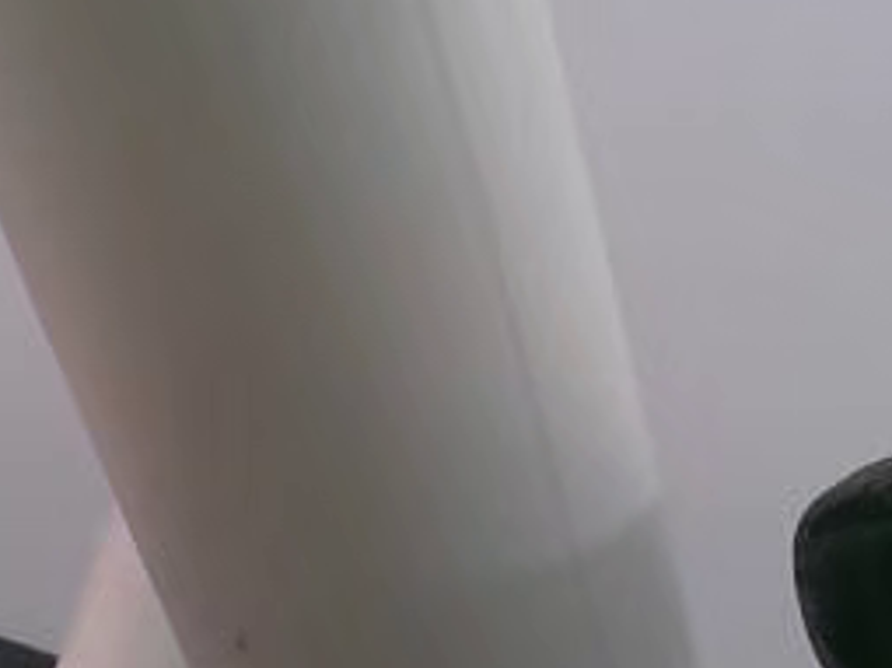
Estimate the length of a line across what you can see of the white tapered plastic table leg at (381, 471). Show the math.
Real span ≈ 3.2 cm
Endpoints: (146, 560), (630, 378)
Span in pixels = √((630 - 146)² + (560 - 378)²) = 517 px
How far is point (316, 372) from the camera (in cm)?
7.7
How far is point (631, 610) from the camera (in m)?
0.088
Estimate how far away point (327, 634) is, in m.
0.083
